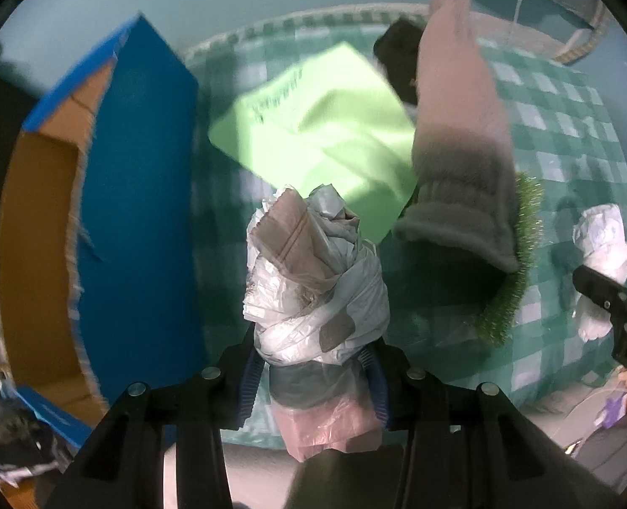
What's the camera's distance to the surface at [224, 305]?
The depth is 0.170 m.
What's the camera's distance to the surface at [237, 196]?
The depth is 0.175 m.
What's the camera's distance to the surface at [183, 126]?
The depth is 0.179 m.
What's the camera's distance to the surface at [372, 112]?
The depth is 0.140 m.
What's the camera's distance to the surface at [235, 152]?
The depth is 0.178 m.
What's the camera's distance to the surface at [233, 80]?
The depth is 0.186 m.
